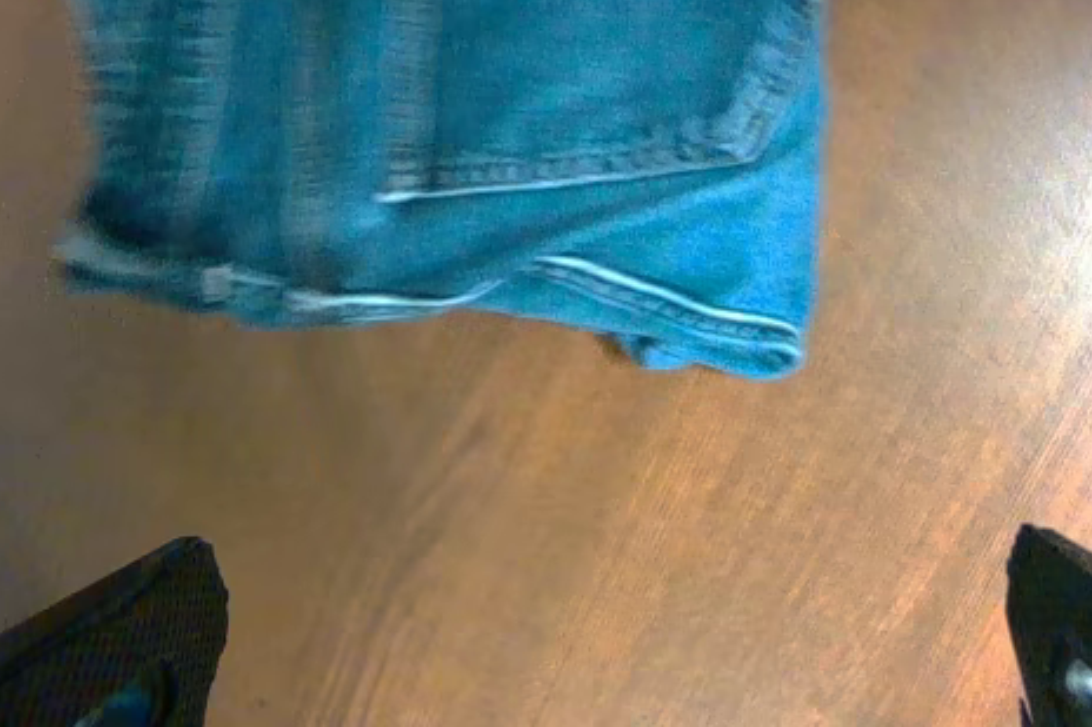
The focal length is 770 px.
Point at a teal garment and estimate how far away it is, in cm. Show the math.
Location: (460, 83)
Edges: (96, 123), (818, 128)
Size in pixels = √((818 - 96)² + (128 - 123)²) = 722 px
True size ≈ 26.3 cm
Distance from the camera = focal length · true size / size in pixels = 770 · 26.3 / 722 = 28.0 cm
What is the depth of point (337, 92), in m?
0.270
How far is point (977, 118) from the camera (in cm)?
27.6
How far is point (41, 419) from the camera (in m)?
0.380
